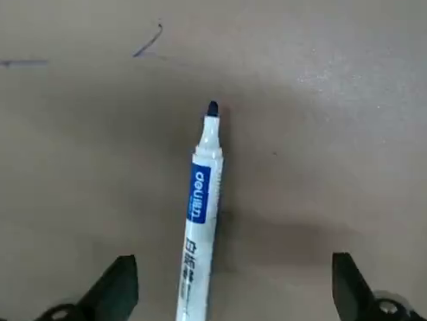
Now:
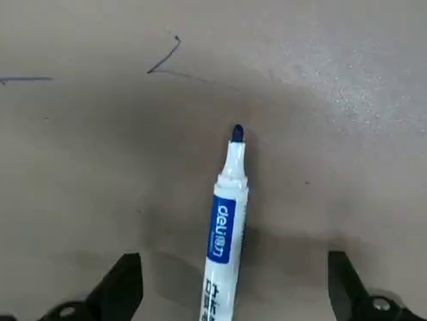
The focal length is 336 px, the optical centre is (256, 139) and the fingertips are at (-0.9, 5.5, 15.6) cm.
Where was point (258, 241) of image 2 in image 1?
[233, 218]
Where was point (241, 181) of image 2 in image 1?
[216, 150]
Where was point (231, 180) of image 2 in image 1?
[207, 149]
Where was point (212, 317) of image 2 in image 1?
[191, 270]
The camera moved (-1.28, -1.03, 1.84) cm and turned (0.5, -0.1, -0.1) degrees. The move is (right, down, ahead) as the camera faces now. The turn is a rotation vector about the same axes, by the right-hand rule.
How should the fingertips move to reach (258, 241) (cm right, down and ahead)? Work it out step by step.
Same point in image 1: (233, 218)
Lens distortion: small
Corrected for the turn = (233, 218) rotated by (-0.5, 0.1, 0.1) degrees = (233, 221)
Parallax in x = 233 - 258 = -25 px
Pixels from centre = 233 - 256 = -23 px
Depth = (focal length * move right - pixels from centre * move ahead) / parallax = (336 * (-1.28) - (-23) * 1.84) / (-25) = (-430.08 - (-42.32)) / (-25) = -387.76 / (-25) = 15.5 cm
Right of the camera = (x - centre x) * depth / focal length = (258 - 256) * 15.5 / 336 = 0.1 cm
Down from the camera = (y - centre y) * depth / focal length = (241 - 139) * 15.5 / 336 = 4.7 cm
Offset = (right, down, depth) - fingertips = (0.1, 4.7, 15.5) - (-0.9, 5.5, 15.6) = (1.0, -0.8, -0.1) cm
Between the fingers? yes
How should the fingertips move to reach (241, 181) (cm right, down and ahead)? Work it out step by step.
Same point in image 1: (216, 150)
Lens distortion: small
Corrected for the turn = (216, 150) rotated by (-0.5, 0.1, 0.1) degrees = (217, 153)
Parallax in y = 153 - 181 = -28 px
Pixels from centre = 153 - 139 = 14 px
Depth = (focal length * move down - pixels from centre * move ahead) / parallax = (336 * (-1.03) - 14 * 1.84) / (-28) = (-346.08 - 25.76) / (-28) = -371.84 / (-28) = 13.3 cm
Right of the camera = (x - centre x) * depth / focal length = (241 - 256) * 13.3 / 336 = -0.6 cm
Down from the camera = (y - centre y) * depth / focal length = (181 - 139) * 13.3 / 336 = 1.7 cm
Offset = (right, down, depth) - fingertips = (-0.6, 1.7, 13.3) - (-0.9, 5.5, 15.6) = (0.3, -3.8, -2.3) cm
Between the fingers? no
